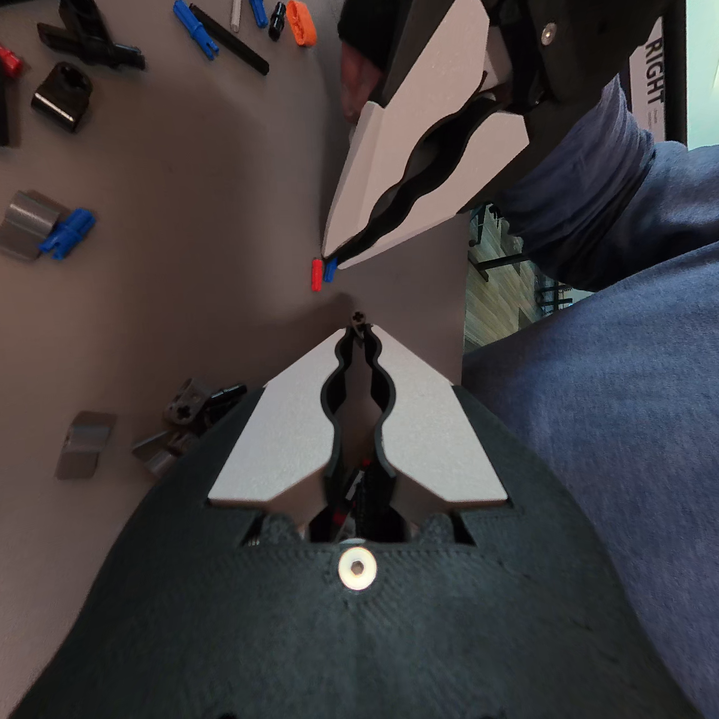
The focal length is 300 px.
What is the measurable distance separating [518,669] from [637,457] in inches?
8.39

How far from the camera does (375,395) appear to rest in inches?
4.31

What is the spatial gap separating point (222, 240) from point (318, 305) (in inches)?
2.03

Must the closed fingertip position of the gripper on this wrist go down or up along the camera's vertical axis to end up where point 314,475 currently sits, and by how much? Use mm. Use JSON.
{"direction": "down", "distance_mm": 42}

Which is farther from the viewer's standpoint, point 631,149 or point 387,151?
point 631,149

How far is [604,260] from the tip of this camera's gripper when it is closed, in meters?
0.305

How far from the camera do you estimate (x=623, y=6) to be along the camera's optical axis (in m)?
0.107

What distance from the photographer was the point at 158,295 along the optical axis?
100 mm

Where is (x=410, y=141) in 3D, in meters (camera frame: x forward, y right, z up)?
(0.119, 0.020, 0.086)

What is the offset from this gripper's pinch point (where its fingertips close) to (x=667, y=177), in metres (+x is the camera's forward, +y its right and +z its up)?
(0.111, 0.269, 0.143)

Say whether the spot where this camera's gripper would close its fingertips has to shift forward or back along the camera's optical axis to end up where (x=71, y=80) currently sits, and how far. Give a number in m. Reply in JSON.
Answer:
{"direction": "back", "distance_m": 0.070}

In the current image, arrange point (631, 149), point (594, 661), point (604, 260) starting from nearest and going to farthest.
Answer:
point (594, 661)
point (631, 149)
point (604, 260)

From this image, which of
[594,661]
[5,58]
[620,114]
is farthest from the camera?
[620,114]

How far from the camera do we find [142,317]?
0.317 feet

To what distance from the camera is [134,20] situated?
0.098 m

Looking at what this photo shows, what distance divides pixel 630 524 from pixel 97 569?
0.254m

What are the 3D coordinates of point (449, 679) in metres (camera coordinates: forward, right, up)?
(0.039, 0.012, -0.041)

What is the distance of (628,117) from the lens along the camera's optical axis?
0.802 ft

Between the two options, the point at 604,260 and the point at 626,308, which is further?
the point at 604,260

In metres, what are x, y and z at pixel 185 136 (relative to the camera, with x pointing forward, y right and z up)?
(0.108, -0.062, 0.080)

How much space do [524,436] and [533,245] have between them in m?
0.220

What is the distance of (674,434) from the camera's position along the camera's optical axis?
18.2 cm

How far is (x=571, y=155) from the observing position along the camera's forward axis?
236mm

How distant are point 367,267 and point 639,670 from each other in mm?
177

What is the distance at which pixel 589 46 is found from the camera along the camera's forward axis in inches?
4.42

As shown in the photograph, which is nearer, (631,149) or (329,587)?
(329,587)

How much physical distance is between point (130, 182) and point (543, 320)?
0.329m
